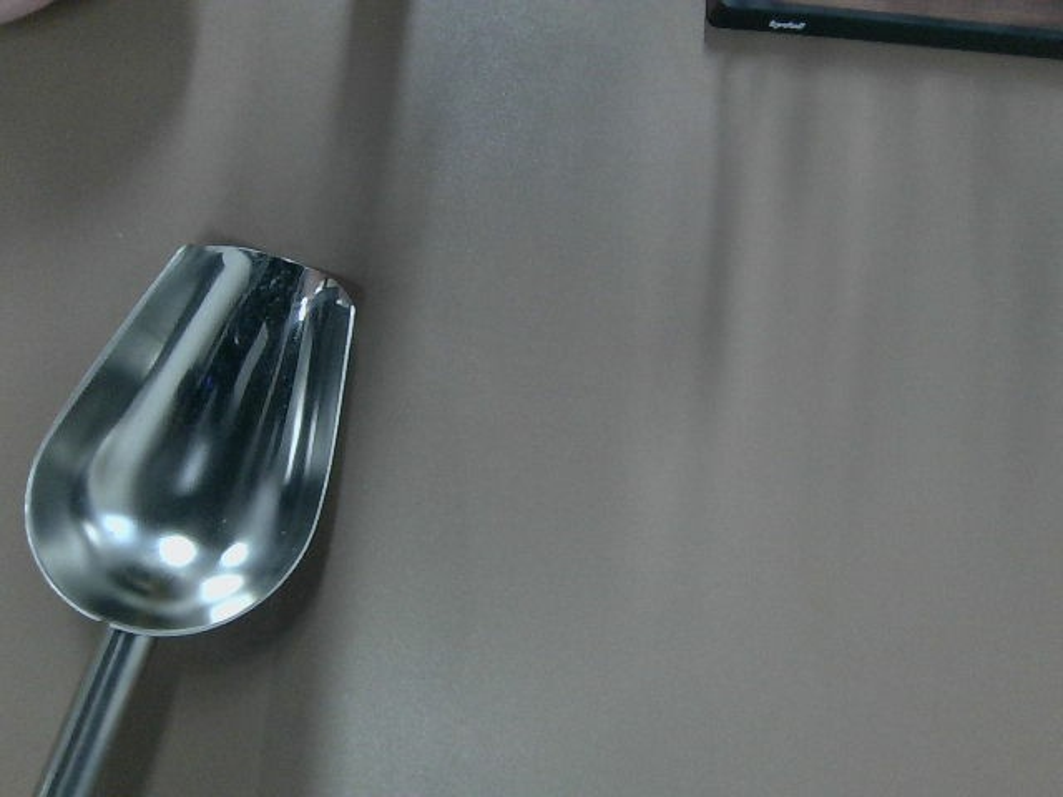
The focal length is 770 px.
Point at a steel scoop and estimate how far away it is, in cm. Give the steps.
Position in the image: (190, 450)
Edge pixels: (43, 442), (273, 595)
Span in the image = √((273 - 43)² + (595 - 442)²) = 276 px
Physical span ≈ 9.6 cm
Distance = focal length · physical span / span in the image = 770 · 9.6 / 276 = 26.8 cm
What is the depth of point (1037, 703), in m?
0.34
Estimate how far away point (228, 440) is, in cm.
28.9
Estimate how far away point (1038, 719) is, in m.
0.34
